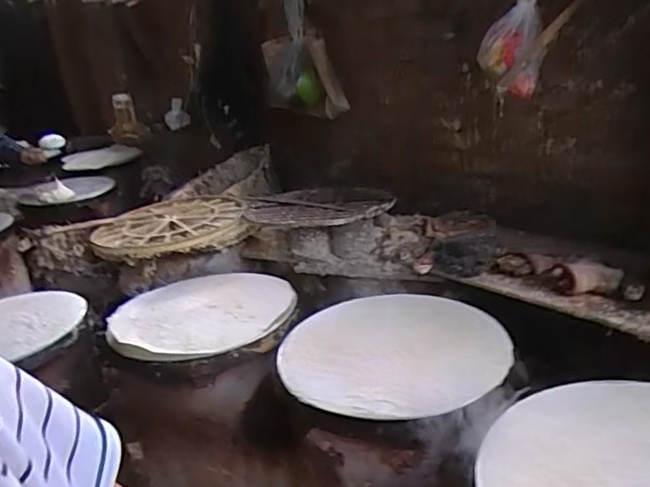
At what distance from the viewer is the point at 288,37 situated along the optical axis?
192.1cm

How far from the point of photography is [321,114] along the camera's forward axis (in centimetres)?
199.1

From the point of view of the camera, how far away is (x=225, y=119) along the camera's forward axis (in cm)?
224.3

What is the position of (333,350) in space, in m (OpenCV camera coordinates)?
(0.014, 0.178, 0.931)

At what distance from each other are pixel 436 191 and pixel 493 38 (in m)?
0.733

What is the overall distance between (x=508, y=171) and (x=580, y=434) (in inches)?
41.43

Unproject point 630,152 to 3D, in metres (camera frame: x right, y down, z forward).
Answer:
(0.697, -0.208, 1.280)

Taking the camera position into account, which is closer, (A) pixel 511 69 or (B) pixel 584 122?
(A) pixel 511 69

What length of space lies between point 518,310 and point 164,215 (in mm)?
993

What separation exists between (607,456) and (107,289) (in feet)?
6.492

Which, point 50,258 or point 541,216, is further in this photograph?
point 50,258

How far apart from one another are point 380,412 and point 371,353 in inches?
5.73

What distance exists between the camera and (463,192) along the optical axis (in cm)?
176.1

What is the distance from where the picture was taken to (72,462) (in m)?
0.278

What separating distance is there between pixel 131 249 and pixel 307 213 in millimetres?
434

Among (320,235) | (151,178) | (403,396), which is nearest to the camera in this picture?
(403,396)

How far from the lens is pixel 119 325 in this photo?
1098mm

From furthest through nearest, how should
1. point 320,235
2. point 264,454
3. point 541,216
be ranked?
1. point 541,216
2. point 320,235
3. point 264,454

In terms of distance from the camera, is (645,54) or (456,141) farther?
(456,141)

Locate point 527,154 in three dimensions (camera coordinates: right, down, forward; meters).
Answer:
(0.547, -0.241, 1.520)

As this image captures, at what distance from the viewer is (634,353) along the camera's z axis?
2.687ft

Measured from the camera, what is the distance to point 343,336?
97.5cm

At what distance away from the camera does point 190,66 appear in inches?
88.41
